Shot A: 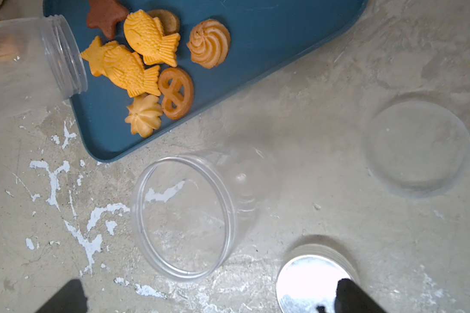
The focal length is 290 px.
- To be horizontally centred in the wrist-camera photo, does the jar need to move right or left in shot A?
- right
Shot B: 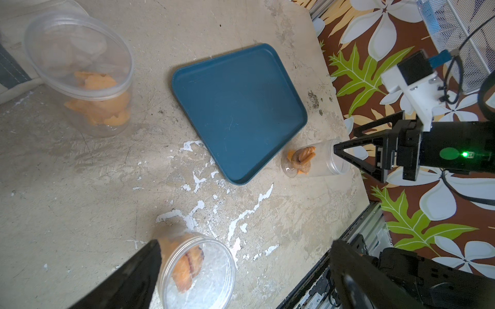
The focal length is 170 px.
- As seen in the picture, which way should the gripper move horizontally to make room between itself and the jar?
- right
